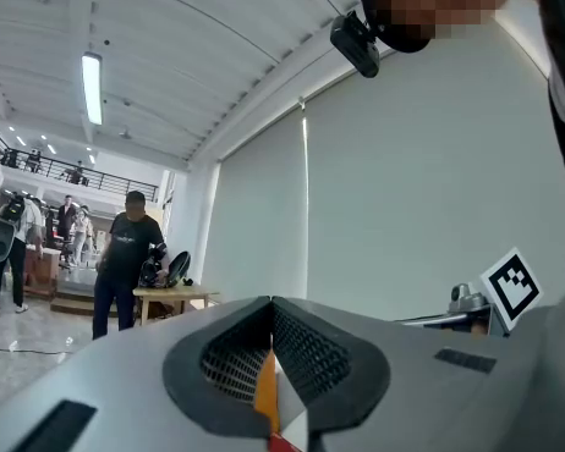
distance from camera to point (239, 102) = 6.2 feet.
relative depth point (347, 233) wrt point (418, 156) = 0.9 feet.
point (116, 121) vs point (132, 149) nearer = Point (116, 121).
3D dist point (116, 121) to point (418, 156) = 12.0 feet.
